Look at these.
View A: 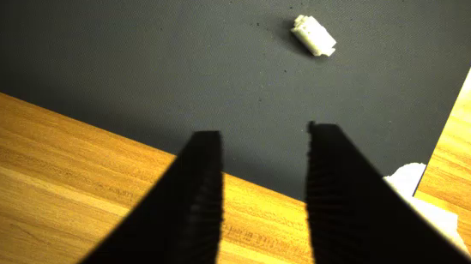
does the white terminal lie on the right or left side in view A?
right
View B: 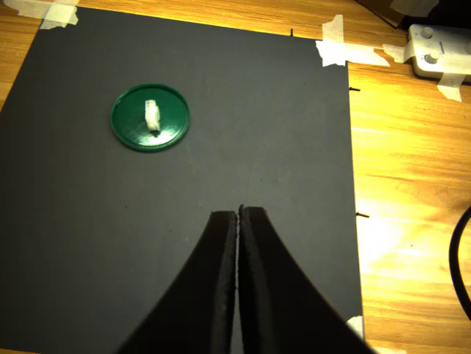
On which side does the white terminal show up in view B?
left
